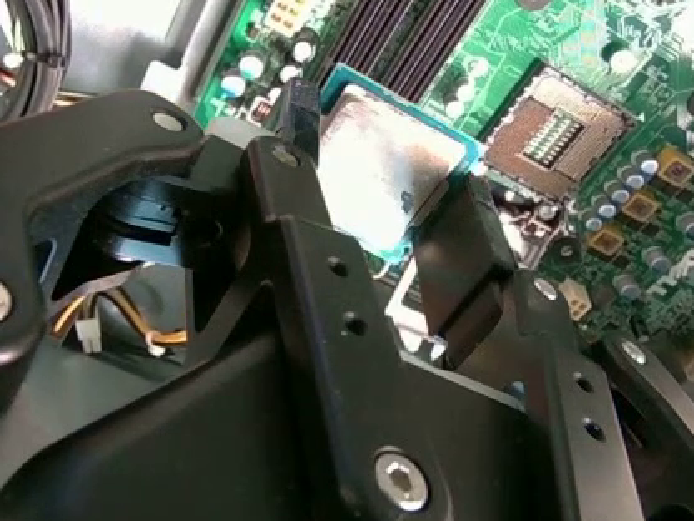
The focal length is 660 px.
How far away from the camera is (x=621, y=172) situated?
24.5 centimetres

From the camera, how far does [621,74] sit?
0.22m

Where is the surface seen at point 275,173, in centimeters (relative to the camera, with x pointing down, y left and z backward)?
(-1.4, 1.2, -10.8)

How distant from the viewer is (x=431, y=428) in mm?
84

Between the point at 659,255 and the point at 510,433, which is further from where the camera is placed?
the point at 659,255

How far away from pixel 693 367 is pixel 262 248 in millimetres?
244

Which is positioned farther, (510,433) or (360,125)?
(360,125)

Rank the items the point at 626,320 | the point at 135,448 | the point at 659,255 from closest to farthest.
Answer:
1. the point at 135,448
2. the point at 659,255
3. the point at 626,320

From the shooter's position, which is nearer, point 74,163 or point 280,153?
point 74,163

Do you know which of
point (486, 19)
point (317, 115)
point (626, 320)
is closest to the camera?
point (317, 115)

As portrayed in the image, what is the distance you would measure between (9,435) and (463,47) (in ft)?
0.63

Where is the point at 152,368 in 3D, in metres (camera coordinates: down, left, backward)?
(0.052, 0.095, -0.321)

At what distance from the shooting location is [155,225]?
108 mm

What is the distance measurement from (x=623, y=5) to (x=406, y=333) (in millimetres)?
140

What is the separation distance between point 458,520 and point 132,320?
205 millimetres

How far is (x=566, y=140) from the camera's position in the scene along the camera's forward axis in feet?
0.78

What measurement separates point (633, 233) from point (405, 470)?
225 millimetres

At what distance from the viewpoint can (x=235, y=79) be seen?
8.75 inches

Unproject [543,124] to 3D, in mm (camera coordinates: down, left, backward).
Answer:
(-49, -70, -234)

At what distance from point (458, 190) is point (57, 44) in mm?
125

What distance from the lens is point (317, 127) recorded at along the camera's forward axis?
0.13 metres

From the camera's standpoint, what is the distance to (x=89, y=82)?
249 millimetres

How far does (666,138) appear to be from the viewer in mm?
238
